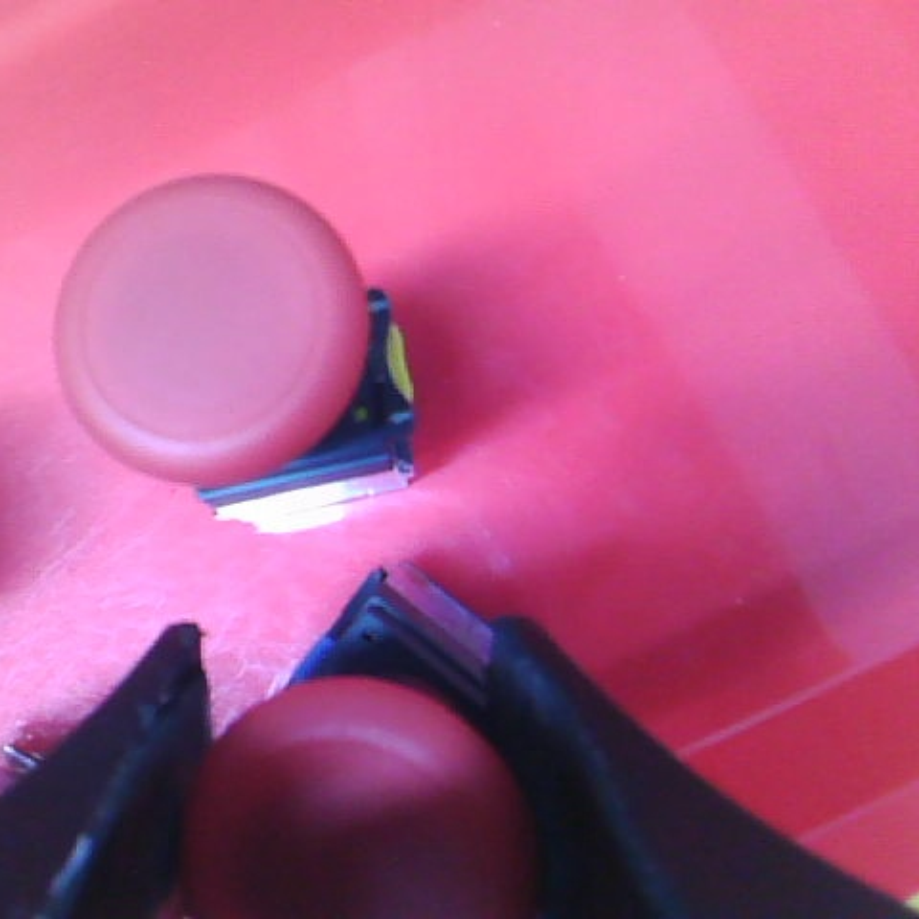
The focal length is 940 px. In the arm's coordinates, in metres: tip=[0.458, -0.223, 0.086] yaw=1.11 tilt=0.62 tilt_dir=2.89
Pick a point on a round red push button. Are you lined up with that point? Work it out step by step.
Round red push button: at (362, 806)
Going straight down, the gripper lands at: (370, 696)
Gap right in the image ≈ 0.003 m
Gap up in the image ≈ -0.010 m
Image right, in the arm's axes = (cos(yaw), sin(yaw)) = (cos(1.11), sin(1.11)) = (0.445, 0.896)
Image up, in the arm's axes = (-sin(yaw), cos(yaw)) = (-0.896, 0.445)
Move = gap right * image right + gap up * image up = 0.003 * (0.445, 0.896) + (-0.010) * (-0.896, 0.445) = (0.010, -0.002) m
Goal = tip + move = (0.458, -0.223) + (0.010, -0.002) = (0.468, -0.225) m
Distance to move = sqrt(0.010^2 + (-0.002)^2) = 0.010 m
Lined up (within 0.02 m)? 0.010 < 0.02, so yes
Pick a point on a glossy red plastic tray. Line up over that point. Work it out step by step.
Glossy red plastic tray: at (659, 251)
Going straight down, the gripper lands at: (370, 696)
Gap right in the image ≈ 0.051 m
Gap up in the image ≈ 0.082 m
Image right, in the arm's axes = (cos(yaw), sin(yaw)) = (cos(1.11), sin(1.11)) = (0.445, 0.896)
Image up, in the arm's axes = (-sin(yaw), cos(yaw)) = (-0.896, 0.445)
Move = gap right * image right + gap up * image up = 0.051 * (0.445, 0.896) + 0.082 * (-0.896, 0.445) = (-0.051, 0.082) m
Goal = tip + move = (0.458, -0.223) + (-0.051, 0.082) = (0.407, -0.141) m
Distance to move = sqrt((-0.051)^2 + 0.082^2) = 0.097 m
Lined up before the move (within 0.02 m)? 0.097 >= 0.02, so no
